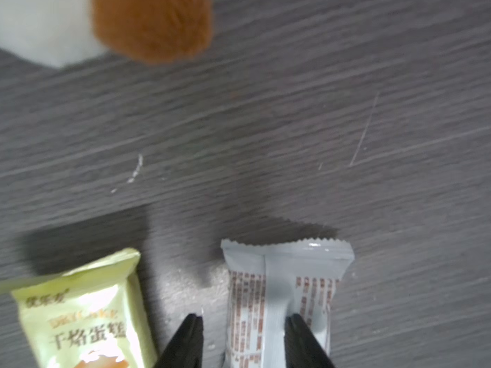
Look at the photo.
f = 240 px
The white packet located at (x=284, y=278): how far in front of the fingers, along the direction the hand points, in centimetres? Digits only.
0.7
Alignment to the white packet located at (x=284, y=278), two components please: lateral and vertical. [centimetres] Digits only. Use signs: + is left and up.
[-1.3, +1.6]
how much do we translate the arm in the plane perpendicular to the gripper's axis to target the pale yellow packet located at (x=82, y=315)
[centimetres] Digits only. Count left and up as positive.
[+6.9, +0.3]
